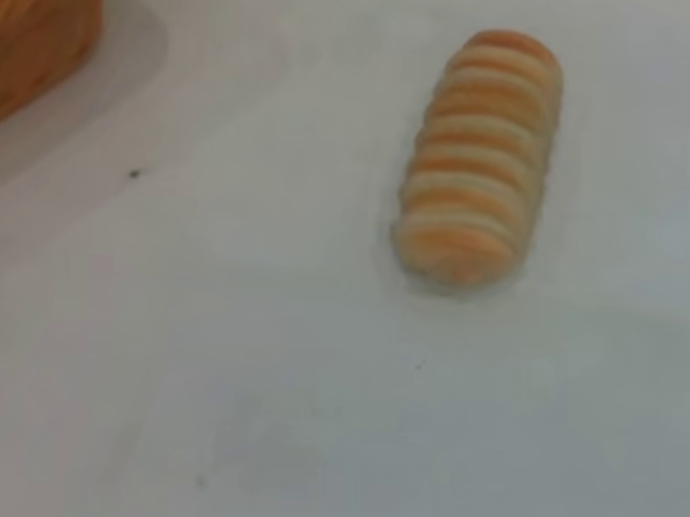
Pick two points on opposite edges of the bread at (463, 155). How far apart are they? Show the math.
Real span ≈ 6.4 cm
Endpoints: (416, 143), (546, 176)
Span in pixels = √((546 - 416)² + (176 - 143)²) = 134 px
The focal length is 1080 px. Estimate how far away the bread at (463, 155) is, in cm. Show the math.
Distance = focal length × real span / span in pixels = 1080 × 6.4 / 134 = 51.6 cm
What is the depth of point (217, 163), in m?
0.544
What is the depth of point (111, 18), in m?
0.594
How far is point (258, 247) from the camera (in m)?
0.518
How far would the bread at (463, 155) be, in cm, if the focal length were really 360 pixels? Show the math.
Distance = focal length × real span / span in pixels = 360 × 6.4 / 134 = 17.2 cm
